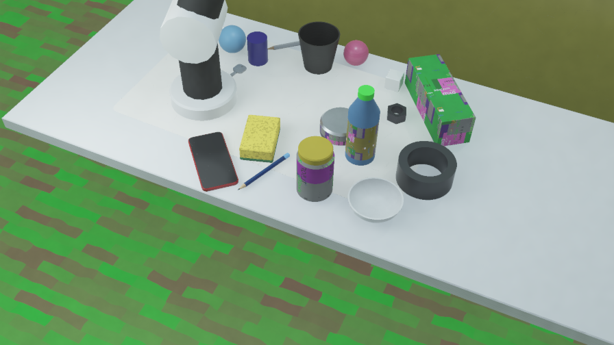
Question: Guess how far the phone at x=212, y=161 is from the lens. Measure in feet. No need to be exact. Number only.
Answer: 4

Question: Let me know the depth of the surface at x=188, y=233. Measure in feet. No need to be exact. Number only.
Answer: 7

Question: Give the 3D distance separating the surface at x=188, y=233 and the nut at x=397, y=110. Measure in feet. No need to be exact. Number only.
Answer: 3

